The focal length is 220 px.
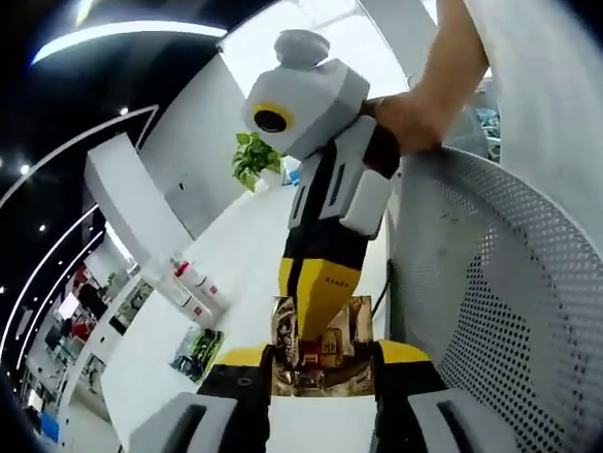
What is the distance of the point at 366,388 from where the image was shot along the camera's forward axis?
9.2 centimetres

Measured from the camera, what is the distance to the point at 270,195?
109.8 centimetres

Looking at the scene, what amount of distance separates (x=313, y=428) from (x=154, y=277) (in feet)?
1.24

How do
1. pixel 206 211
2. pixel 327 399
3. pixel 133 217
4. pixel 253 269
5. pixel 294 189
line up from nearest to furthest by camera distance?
pixel 327 399, pixel 253 269, pixel 294 189, pixel 133 217, pixel 206 211

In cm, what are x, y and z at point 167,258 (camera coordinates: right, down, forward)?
(-27.8, 5.9, 38.5)

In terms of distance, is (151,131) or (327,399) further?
(151,131)

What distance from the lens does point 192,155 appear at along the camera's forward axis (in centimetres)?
287.5

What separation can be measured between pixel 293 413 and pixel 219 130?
3.08 m

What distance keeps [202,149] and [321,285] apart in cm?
327.1

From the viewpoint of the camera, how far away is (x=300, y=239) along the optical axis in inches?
5.37

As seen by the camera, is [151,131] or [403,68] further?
[151,131]

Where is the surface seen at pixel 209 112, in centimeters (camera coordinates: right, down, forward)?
(-127.3, -156.5, 250.7)

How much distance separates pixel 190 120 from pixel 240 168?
2264mm

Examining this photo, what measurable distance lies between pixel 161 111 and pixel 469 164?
391.1 cm

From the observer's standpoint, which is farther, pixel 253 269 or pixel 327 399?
pixel 253 269

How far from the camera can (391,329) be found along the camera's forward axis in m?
0.22

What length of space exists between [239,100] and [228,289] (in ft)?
8.63

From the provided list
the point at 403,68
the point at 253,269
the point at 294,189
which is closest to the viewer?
the point at 253,269

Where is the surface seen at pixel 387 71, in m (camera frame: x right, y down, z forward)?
(0.867, -1.706, 1.787)

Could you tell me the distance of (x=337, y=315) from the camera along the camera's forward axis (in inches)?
4.84

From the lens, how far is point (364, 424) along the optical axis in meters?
0.13

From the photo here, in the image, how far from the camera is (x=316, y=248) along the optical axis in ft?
0.38

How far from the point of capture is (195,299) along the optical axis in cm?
38.1
